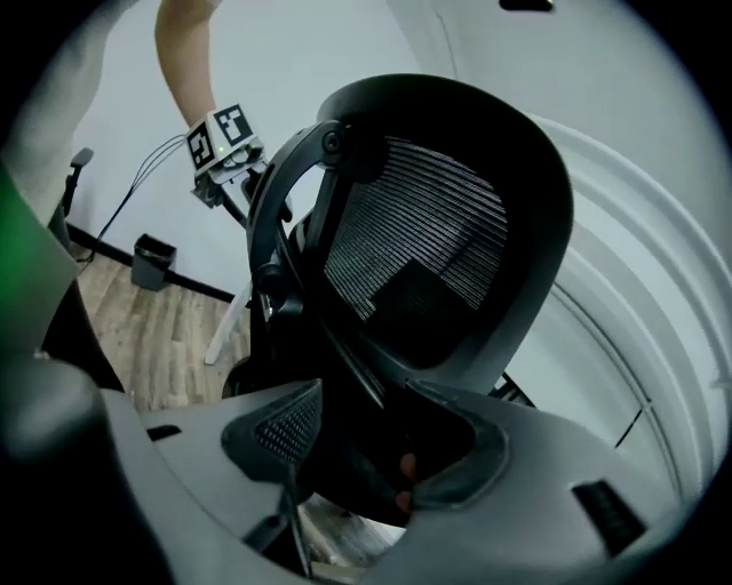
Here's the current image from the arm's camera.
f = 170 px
Q1. what depth is pixel (x=229, y=177) at
A rough figure will do.
A1. ~175 millimeters

Q2. distance camera pixel (x=287, y=206)
A rough figure will do.
A2. ~259 millimeters

Q3. How far off is pixel (x=207, y=291) from whoever took this picture? A rough figure will do.
A3. ~1113 millimeters

Q4. Measure pixel (x=205, y=283) to pixel (x=316, y=179), straight line. A rough figure will do.
A4. ~1169 millimeters

Q5. Is pixel (x=206, y=278) in front of pixel (x=288, y=211), as seen from the camera?
A5. no

Q6. In this picture, how far from the camera is pixel (x=316, y=179)? A rough figure will do.
A6. ~1060 millimeters

Q7. Pixel (x=205, y=283) — depth? A rough figure will do.
A7. ~1072 millimeters

